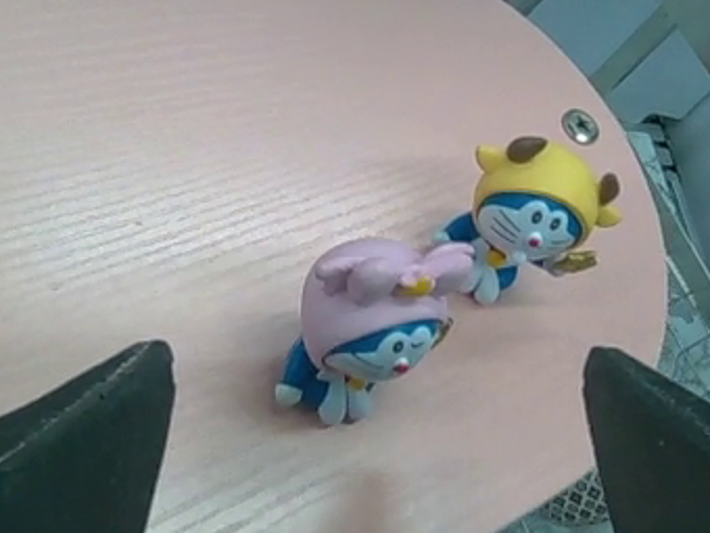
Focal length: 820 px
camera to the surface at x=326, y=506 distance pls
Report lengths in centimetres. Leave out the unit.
17.4

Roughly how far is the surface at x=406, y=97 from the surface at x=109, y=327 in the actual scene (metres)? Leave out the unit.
0.108

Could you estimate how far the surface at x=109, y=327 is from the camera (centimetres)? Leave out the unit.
17.5

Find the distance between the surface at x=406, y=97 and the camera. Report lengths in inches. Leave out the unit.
9.2

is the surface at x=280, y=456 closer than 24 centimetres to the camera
yes

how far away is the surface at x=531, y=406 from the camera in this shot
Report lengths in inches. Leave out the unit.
8.0

